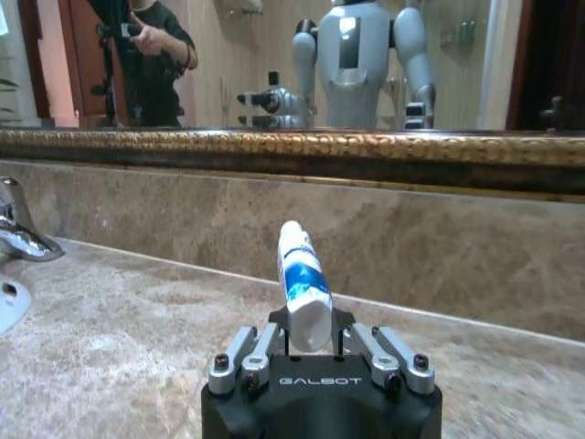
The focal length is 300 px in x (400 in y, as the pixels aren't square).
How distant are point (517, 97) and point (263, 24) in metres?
2.251

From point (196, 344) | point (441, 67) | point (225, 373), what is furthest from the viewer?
point (441, 67)

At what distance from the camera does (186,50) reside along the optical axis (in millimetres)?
1462

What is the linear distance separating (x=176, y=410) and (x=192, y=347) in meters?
0.079

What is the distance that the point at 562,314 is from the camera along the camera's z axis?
342mm

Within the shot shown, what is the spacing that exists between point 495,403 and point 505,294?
12.2cm

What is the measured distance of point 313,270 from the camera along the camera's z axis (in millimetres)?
240

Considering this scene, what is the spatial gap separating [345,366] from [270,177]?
0.338m

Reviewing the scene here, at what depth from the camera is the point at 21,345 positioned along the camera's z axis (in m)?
0.354

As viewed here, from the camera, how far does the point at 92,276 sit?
503 millimetres

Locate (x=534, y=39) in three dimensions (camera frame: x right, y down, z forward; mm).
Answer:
(961, -566, 1194)

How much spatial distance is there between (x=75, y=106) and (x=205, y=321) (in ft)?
8.389

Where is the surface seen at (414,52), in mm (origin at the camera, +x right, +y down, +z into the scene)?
(455, -501, 1136)

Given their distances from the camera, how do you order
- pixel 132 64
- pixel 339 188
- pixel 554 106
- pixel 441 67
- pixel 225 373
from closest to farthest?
pixel 225 373 → pixel 339 188 → pixel 554 106 → pixel 132 64 → pixel 441 67

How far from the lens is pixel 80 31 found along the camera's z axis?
7.114 ft

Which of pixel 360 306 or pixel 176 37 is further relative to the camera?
pixel 176 37

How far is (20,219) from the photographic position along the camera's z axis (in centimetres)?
55.8

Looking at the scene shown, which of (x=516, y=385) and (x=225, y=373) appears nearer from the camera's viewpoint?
(x=225, y=373)

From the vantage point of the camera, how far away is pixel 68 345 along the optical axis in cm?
35.4

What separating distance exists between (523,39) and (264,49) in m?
2.163

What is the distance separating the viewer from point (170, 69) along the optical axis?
58.97 inches

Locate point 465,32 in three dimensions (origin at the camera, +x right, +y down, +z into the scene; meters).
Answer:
(1.428, -1.226, 2.486)

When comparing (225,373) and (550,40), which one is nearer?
(225,373)
